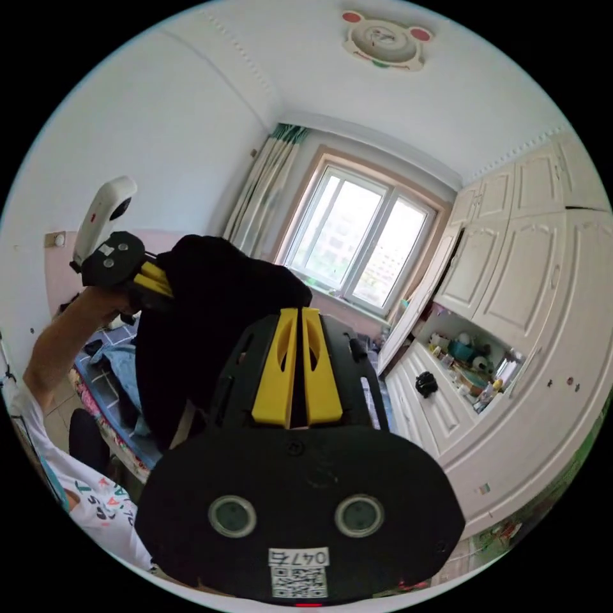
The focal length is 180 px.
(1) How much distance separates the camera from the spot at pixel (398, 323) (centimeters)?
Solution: 184.1 cm
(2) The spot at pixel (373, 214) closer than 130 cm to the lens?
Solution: No
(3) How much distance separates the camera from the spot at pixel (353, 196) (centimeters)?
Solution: 210.1 cm
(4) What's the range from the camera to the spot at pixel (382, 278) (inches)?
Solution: 86.6 in
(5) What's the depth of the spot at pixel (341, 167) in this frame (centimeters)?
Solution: 193.8 cm
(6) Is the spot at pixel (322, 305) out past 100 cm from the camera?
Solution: Yes
